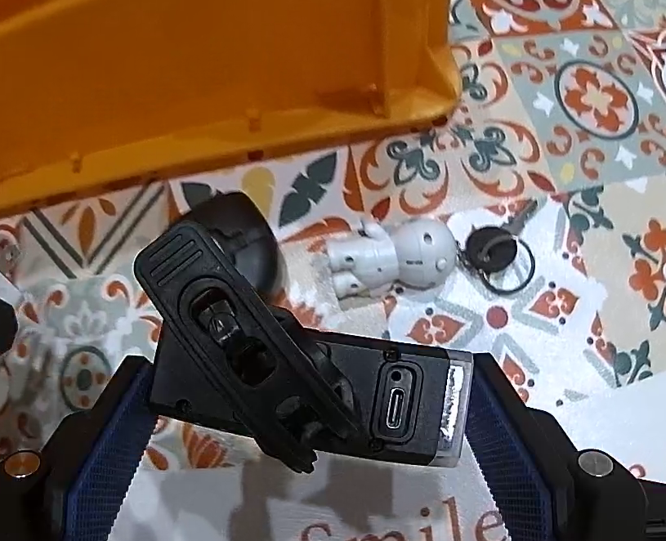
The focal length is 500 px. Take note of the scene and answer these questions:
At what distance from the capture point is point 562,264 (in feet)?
0.676

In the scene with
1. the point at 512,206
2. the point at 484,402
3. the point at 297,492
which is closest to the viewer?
the point at 484,402

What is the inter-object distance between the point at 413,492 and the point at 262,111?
0.178 meters

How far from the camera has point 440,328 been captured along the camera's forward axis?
0.664 ft

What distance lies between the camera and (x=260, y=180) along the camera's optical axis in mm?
234

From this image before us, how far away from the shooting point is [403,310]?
20.7cm

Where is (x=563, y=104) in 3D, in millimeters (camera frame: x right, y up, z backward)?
(122, 84, -234)

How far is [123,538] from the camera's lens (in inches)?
7.18

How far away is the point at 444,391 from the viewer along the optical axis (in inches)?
3.80

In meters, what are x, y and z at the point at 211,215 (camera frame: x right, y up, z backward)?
(-0.050, 0.022, -0.201)

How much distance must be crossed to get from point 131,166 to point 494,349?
184mm

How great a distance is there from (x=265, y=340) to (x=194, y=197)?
168mm

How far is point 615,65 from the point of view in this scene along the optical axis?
0.790 feet

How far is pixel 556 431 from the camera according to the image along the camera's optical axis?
0.083 meters

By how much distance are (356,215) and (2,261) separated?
191 mm

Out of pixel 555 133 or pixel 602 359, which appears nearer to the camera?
pixel 602 359

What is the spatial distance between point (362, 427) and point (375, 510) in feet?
0.358

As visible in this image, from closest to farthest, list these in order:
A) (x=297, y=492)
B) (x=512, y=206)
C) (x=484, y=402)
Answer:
(x=484, y=402), (x=297, y=492), (x=512, y=206)

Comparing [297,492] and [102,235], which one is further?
[102,235]

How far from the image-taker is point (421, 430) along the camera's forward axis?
0.095m

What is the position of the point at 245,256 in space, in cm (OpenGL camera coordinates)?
(-3.4, 0.5, -19.4)

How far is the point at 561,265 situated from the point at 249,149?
150 mm

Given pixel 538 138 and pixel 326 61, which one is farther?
pixel 538 138
